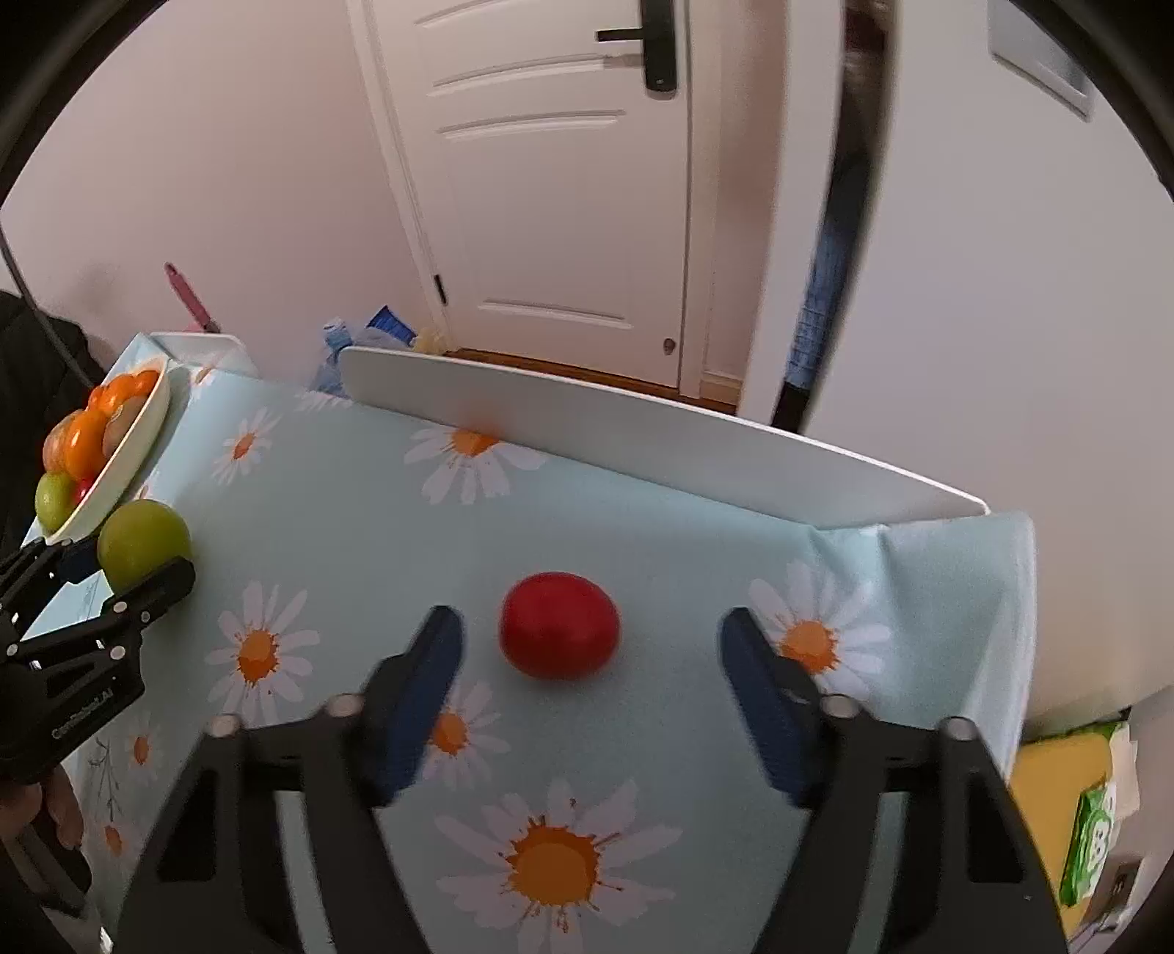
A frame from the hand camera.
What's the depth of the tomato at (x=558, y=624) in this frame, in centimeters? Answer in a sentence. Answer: From the viewpoint of this photo, the tomato at (x=558, y=624) is 11.4 centimeters away.
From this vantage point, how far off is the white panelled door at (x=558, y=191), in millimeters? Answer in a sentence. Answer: The white panelled door at (x=558, y=191) lies at roughly 868 millimeters from the camera.
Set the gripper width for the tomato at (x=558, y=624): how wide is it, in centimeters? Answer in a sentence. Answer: The width across the tomato at (x=558, y=624) works out to 3.3 centimeters.
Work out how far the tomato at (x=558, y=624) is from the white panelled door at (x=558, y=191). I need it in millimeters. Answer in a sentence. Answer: The straight-line distance between the tomato at (x=558, y=624) and the white panelled door at (x=558, y=191) is 1065 millimeters.
